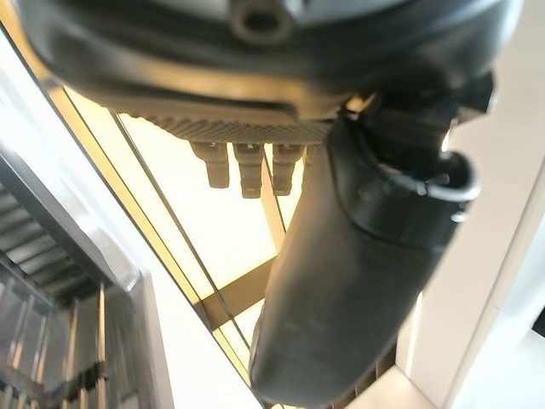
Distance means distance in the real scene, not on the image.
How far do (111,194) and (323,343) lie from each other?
42.8 centimetres

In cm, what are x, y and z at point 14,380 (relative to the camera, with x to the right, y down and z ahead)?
(-24.1, 14.6, 22.8)

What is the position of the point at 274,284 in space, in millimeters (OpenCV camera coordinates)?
(-3, 20, 78)

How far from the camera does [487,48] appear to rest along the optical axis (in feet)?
0.170

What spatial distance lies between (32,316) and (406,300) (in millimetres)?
413

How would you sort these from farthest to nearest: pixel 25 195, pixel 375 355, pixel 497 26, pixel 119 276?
pixel 119 276 > pixel 25 195 > pixel 375 355 > pixel 497 26

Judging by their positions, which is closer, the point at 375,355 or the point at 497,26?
the point at 497,26

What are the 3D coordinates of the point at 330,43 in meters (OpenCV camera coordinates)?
(0.009, -0.032, 0.049)

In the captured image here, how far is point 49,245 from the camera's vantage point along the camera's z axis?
0.316 m

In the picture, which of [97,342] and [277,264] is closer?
[277,264]

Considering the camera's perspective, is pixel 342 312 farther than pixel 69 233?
No

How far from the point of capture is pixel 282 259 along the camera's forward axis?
0.248 ft

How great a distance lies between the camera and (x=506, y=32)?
2.08 inches

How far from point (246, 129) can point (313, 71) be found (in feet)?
0.104

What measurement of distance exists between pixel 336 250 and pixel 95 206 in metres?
0.397

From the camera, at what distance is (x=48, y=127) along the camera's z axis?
0.993ft

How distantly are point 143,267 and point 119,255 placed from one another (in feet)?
0.168

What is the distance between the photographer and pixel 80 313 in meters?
0.330

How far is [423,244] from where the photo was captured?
0.057 m

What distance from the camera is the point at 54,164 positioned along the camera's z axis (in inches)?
12.03

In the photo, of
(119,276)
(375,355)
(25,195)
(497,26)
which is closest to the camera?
(497,26)

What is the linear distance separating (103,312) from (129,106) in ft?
1.211

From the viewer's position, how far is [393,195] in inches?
2.01
